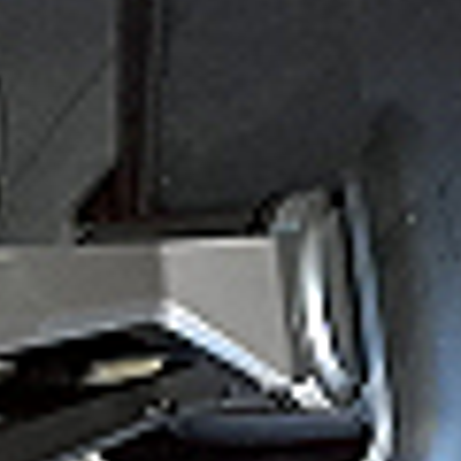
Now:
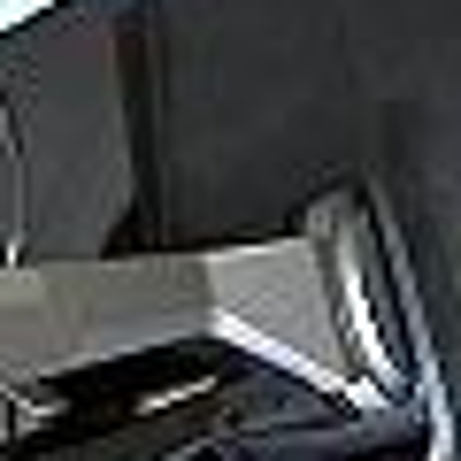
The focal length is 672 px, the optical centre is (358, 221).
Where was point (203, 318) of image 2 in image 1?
[152, 310]
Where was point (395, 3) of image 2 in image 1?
[401, 4]
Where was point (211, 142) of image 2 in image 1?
[200, 114]
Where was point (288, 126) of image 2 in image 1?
[278, 110]
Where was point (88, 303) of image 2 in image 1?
[31, 283]
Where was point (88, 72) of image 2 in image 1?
[87, 26]
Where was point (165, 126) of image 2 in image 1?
[157, 91]
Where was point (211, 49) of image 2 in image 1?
[213, 20]
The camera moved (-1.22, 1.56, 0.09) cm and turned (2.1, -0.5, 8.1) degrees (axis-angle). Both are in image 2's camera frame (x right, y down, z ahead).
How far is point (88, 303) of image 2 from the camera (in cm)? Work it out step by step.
Match in image 1: (31, 283)
Lens distortion: small
Corrected for the turn = (31, 283) rotated by (-2.1, 0.5, -8.1) degrees = (50, 353)
Disparity in y = 353 − 303 = 50 px
Pixels from centre = 353 − 221 = 132 px
Depth = (focal length × move down − pixels from centre × move ahead) ÷ disparity = (672 × 1.56 − 132 × 0.09) ÷ 50 = (1048.32 − 11.88) ÷ 50 = 1036.44 ÷ 50 = 20.7 cm
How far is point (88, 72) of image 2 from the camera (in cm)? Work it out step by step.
Match in image 1: (87, 26)
Lens distortion: small
Corrected for the turn = (87, 26) rotated by (-2.1, 0.5, -8.1) degrees = (73, 92)
Disparity in y = 92 − 72 = 20 px
Pixels from centre = 92 − 221 = -129 px
Depth = (focal length × move down − pixels from centre × move ahead) ÷ disparity = (672 × 1.56 − (-129) × 0.09) ÷ 20 = (1048.32 − (-11.61)) ÷ 20 = 1059.93 ÷ 20 = 53.0 cm
